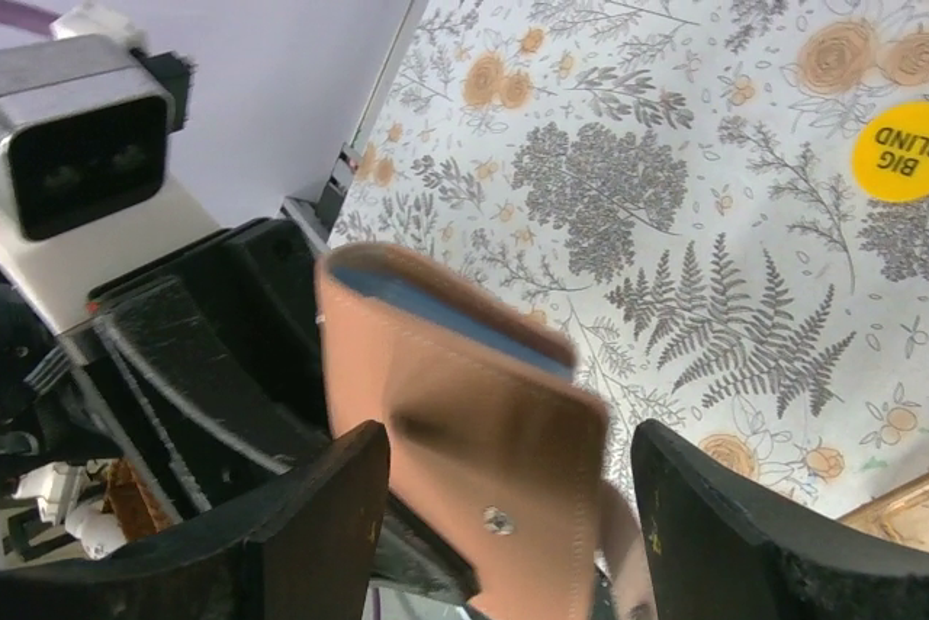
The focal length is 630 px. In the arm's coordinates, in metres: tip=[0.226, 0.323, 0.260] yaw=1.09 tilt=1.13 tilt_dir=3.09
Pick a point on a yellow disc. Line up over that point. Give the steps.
Yellow disc: at (910, 144)
Spot straight below the gripper: (509, 432)
Gap right in the picture: about 0.048 m
Gap up in the picture: about 0.138 m
Picture right, in the arm's axes = (cos(yaw), sin(yaw)) = (cos(1.09), sin(1.09)) = (0.462, 0.887)
Picture up, in the arm's axes = (-sin(yaw), cos(yaw)) = (-0.887, 0.462)
Move = gap right * picture right + gap up * picture up = 0.048 * (0.462, 0.887) + 0.138 * (-0.887, 0.462) = (-0.100, 0.106) m
Goal = tip + move = (0.226, 0.323) + (-0.100, 0.106) = (0.126, 0.429) m
Length of the move = sqrt((-0.100)^2 + 0.106^2) = 0.146 m
Lined up before the move (within 0.02 m)? 0.146 >= 0.02, so no
